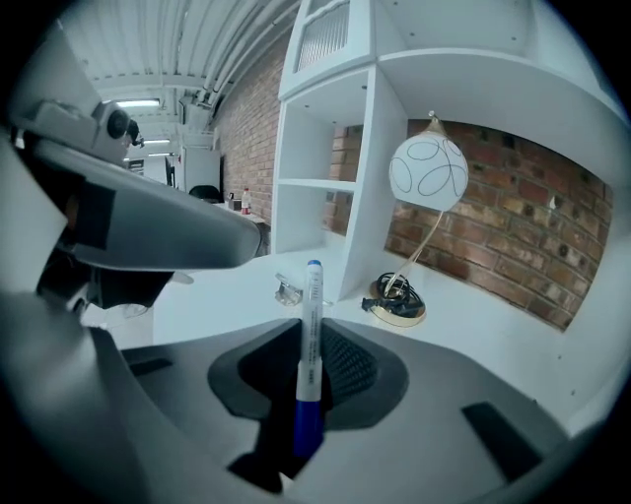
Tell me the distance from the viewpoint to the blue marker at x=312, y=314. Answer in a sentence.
The image puts the blue marker at x=312, y=314 at a depth of 111 mm.
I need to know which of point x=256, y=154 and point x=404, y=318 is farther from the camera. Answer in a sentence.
Between point x=256, y=154 and point x=404, y=318, the greater distance from the camera belongs to point x=256, y=154.
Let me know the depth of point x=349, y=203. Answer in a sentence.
Point x=349, y=203 has a depth from the camera of 595 mm.
